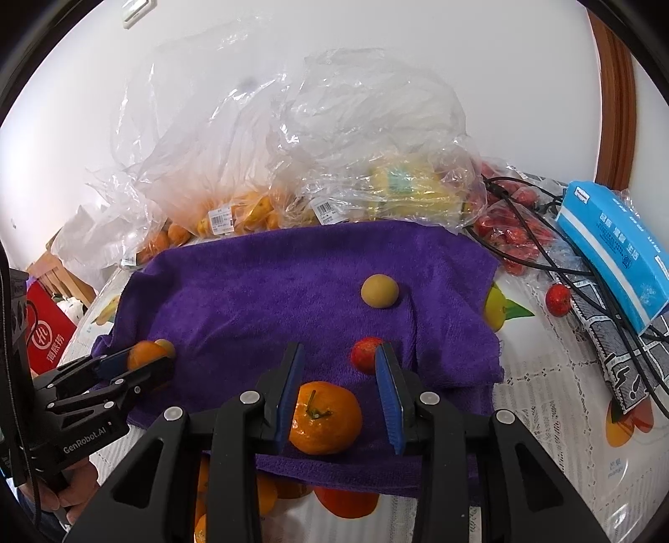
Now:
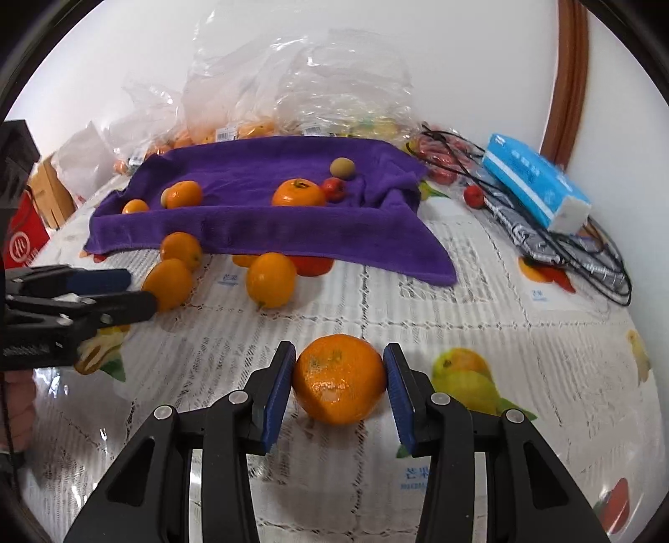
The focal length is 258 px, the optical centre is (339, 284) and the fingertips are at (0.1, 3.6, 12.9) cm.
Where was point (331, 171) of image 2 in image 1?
[364, 297]
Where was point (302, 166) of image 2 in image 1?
[321, 276]
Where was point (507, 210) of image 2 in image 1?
[599, 324]
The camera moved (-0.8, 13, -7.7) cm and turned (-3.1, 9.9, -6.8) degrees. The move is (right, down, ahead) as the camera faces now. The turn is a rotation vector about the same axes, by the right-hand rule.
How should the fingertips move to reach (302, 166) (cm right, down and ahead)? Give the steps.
Same point in image 1: (321, 276)
Lens distortion: too large to triangulate
Depth ~ 31.1 cm
Right of the camera ~ -4.9 cm
Down from the camera ~ -15.5 cm
From the fingertips = (right, down, depth) - fingertips = (-4.9, -15.5, 31.1) - (0.1, 3.6, 12.9) = (-5.0, -19.1, 18.2) cm
Between the fingers? no
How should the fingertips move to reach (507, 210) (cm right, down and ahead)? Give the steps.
Same point in image 1: (599, 324)
Lens distortion: too large to triangulate
Depth ~ 23.7 cm
Right of the camera ~ 18.9 cm
Down from the camera ~ -8.3 cm
From the fingertips = (right, down, depth) - fingertips = (18.9, -8.3, 23.7) - (0.1, 3.6, 12.9) = (18.8, -11.9, 10.8) cm
Between the fingers? no
